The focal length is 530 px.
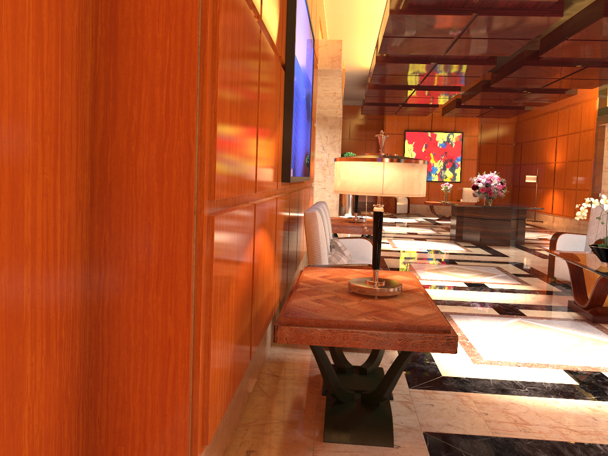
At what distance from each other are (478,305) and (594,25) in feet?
14.3

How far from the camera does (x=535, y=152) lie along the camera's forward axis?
1797 cm

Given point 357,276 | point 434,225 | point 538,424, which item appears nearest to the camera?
point 538,424

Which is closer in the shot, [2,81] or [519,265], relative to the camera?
[2,81]

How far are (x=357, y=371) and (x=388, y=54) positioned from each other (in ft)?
25.3

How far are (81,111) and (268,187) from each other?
138 centimetres

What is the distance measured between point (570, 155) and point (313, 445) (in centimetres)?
1515

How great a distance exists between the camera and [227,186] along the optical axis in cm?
184

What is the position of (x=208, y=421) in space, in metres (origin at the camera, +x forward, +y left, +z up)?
(1.71, 0.31, -0.70)

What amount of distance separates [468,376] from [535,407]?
1.55 ft

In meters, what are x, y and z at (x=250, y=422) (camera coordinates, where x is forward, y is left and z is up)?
(2.50, 0.25, -1.02)

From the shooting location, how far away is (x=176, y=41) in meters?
1.57

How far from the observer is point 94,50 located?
5.21ft

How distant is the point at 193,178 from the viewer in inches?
62.6

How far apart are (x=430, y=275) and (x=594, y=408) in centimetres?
376

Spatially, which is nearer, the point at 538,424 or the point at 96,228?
the point at 96,228

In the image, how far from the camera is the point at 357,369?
2.97 meters

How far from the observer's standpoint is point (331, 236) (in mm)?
4671

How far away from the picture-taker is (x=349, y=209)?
632 inches

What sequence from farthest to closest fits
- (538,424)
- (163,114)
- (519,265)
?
(519,265) > (538,424) > (163,114)

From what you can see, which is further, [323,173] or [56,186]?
[323,173]

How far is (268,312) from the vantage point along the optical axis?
121 inches

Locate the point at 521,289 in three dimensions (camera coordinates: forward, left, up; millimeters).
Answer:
(5872, -2422, -921)
